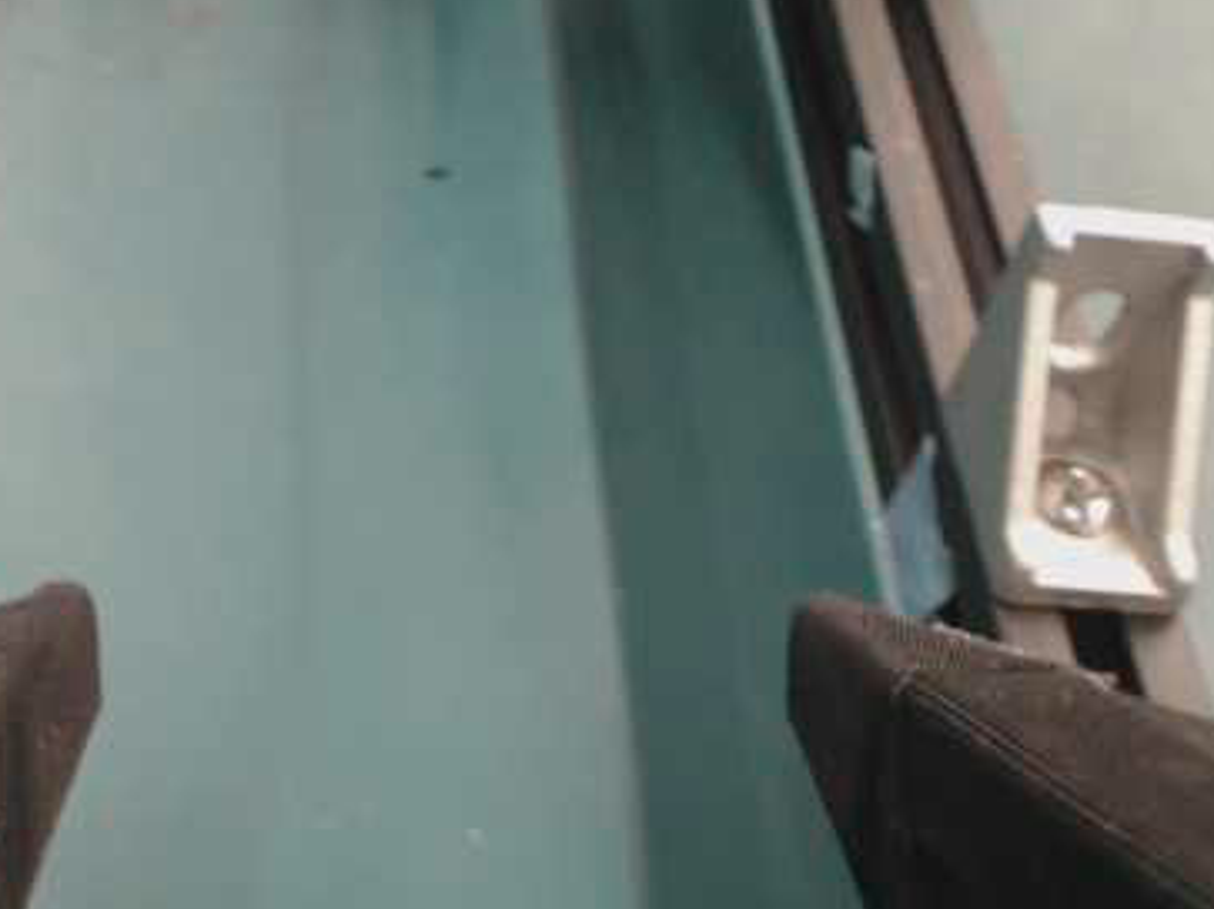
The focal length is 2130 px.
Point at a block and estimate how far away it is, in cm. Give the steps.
Pixel: (1101, 412)
Opposite edges: (1058, 609), (1101, 207)
Size in the image = √((1101 − 1058)² + (609 − 207)²) = 404 px
Physical size ≈ 3.9 cm
Distance = focal length × physical size / size in the image = 2130 × 3.9 / 404 = 20.6 cm
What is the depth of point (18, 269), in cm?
27.4
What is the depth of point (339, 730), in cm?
23.2
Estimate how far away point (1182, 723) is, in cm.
12.7
